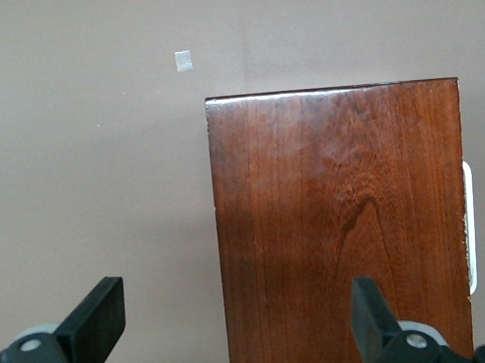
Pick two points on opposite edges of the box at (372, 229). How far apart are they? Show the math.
Real size: about 25.2 cm
Edges: (218, 243), (464, 222)
Size in pixels = sqrt((464 - 218)^2 + (243 - 222)^2) = 247 px
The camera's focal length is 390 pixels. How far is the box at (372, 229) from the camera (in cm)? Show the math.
Depth = focal length * real size / size in pixels = 390 * 25.2 / 247 = 39.8 cm
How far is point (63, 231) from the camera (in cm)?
60.4
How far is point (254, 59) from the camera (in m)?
0.594
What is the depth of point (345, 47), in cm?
59.4
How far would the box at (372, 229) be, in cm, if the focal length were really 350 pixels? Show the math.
Depth = focal length * real size / size in pixels = 350 * 25.2 / 247 = 35.7 cm
